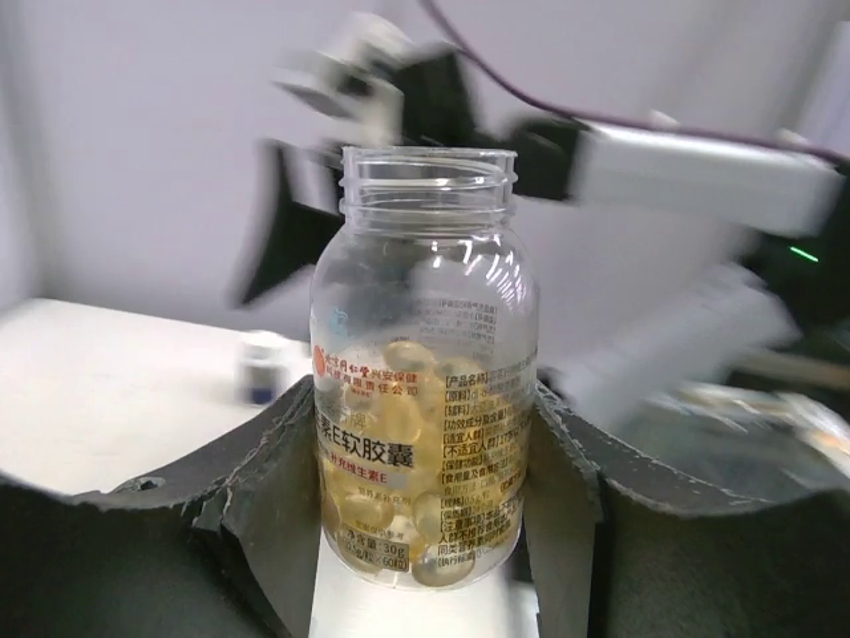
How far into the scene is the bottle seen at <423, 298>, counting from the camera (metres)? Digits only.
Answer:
0.097
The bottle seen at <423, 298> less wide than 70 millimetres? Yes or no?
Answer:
yes
